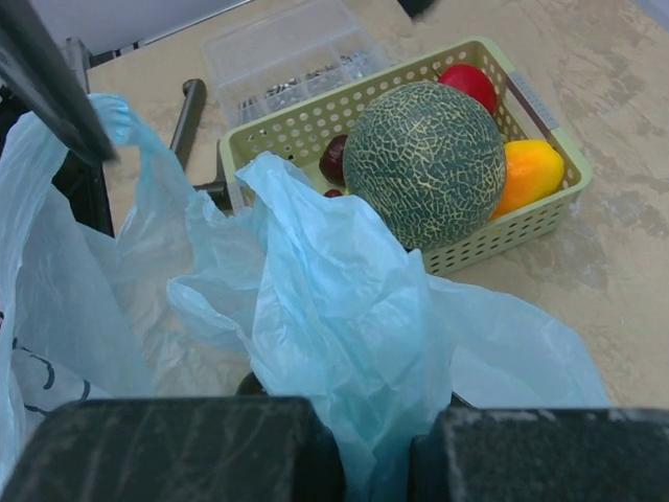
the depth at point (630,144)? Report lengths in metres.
0.452 m
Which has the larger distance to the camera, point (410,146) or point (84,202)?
Point (84,202)
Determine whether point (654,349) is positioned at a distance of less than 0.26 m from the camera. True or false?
False
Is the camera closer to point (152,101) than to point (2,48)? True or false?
False
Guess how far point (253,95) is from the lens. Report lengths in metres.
0.601 m
